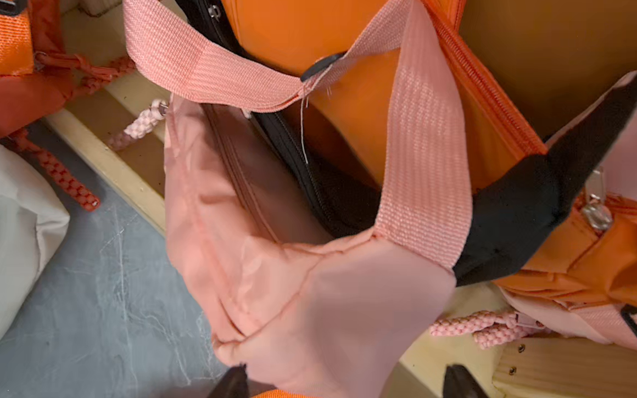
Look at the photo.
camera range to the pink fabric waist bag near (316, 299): 13 centimeters
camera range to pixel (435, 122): 14 centimeters
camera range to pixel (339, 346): 14 centimeters
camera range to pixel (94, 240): 32 centimeters
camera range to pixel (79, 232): 32 centimeters
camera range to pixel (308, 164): 21 centimeters
